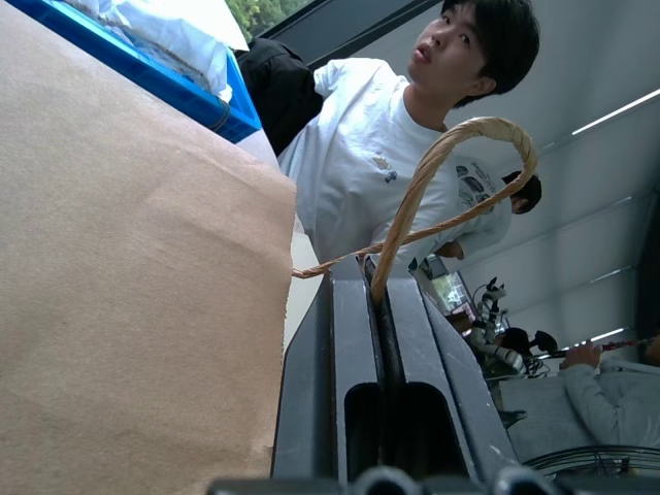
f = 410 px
[request] I need to know if pixel (403, 106) is closer than 40 cm to the camera. (yes/no)
[reply] no
[request] Point to a white shirt, then give the depth in cm.
[reply] (381, 155), 85.3 cm
